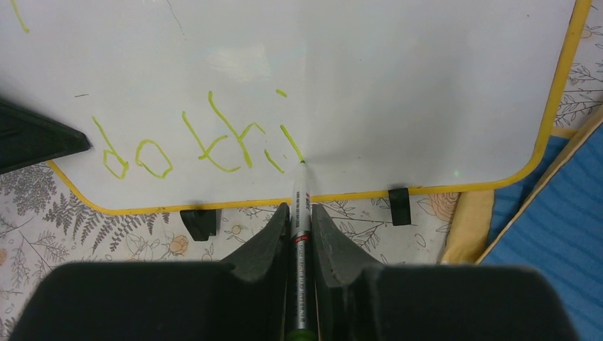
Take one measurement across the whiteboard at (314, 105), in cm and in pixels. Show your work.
Physical size ≈ 32.3 cm
Opposite edges: (23, 105), (545, 105)
Size in the image = 545 − 23 = 522 px
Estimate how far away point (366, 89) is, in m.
0.169
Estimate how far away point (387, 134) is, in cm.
18.6
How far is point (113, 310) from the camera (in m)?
0.030
